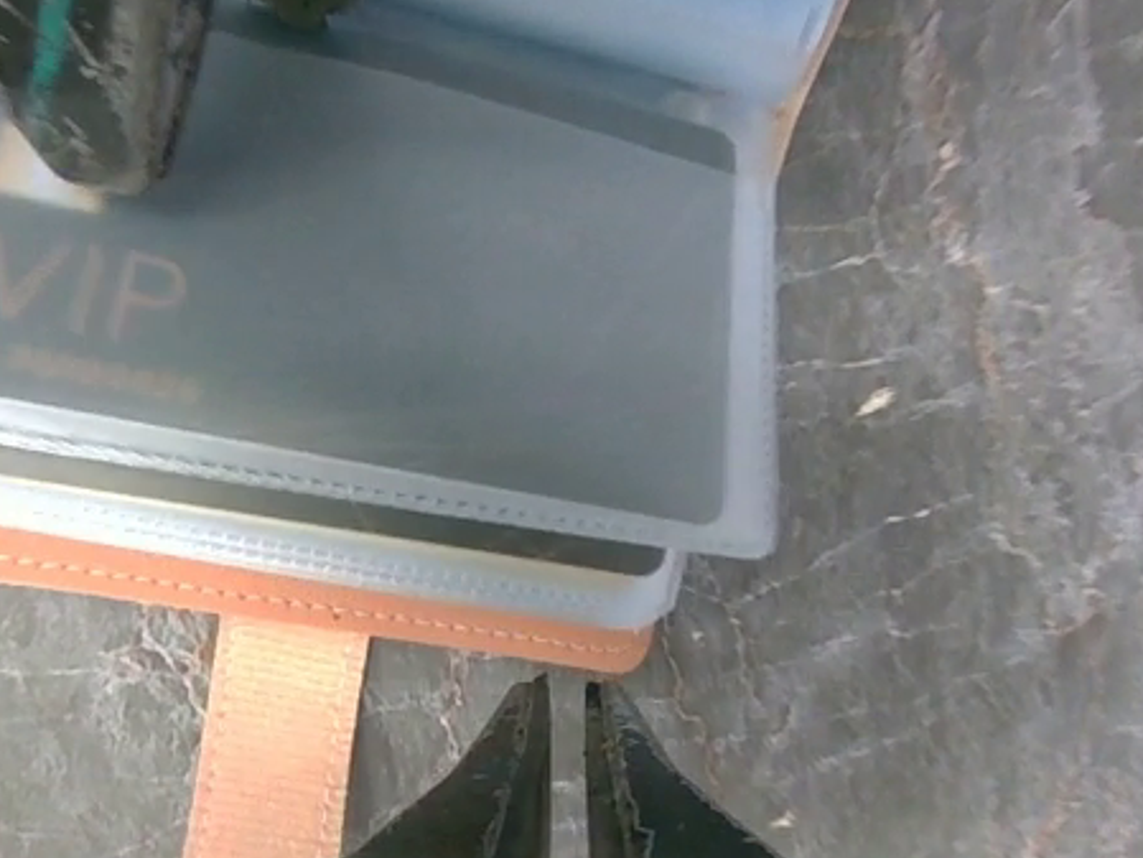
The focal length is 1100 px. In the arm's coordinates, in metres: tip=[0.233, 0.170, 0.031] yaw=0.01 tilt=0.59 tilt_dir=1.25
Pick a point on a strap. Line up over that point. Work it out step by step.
Strap: at (271, 772)
Going straight down, the gripper lands at: (551, 672)
Error right in the picture ≈ -0.041 m
Error up in the picture ≈ -0.016 m
Picture right, in the arm's axes = (cos(yaw), sin(yaw)) = (cos(0.01), sin(0.01)) = (1.000, 0.010)
Picture up, in the arm's axes = (-sin(yaw), cos(yaw)) = (-0.010, 1.000)
Move = error right × picture right + error up × picture up = -0.041 × (1.000, 0.010) + (-0.016) × (-0.010, 1.000) = (-0.041, -0.016) m
Goal = tip + move = (0.233, 0.170) + (-0.041, -0.016) = (0.192, 0.154) m
Length of the move = √((-0.041)² + (-0.016)²) = 0.044 m
Lined up to begin with (within 0.02 m)? 0.044 ≥ 0.02, so no
